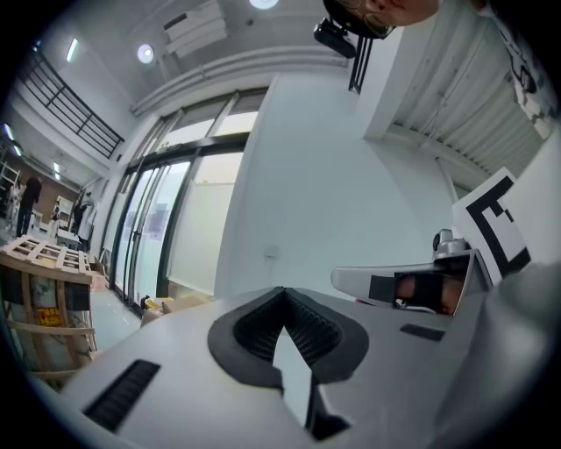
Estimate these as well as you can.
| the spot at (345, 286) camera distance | 4.7 inches |
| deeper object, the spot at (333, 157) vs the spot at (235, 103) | The spot at (235, 103) |
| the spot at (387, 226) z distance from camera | 33.1 inches |
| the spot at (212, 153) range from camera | 64.9 inches |
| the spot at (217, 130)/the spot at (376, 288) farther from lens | The spot at (217, 130) |
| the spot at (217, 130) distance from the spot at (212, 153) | 24.4 inches |
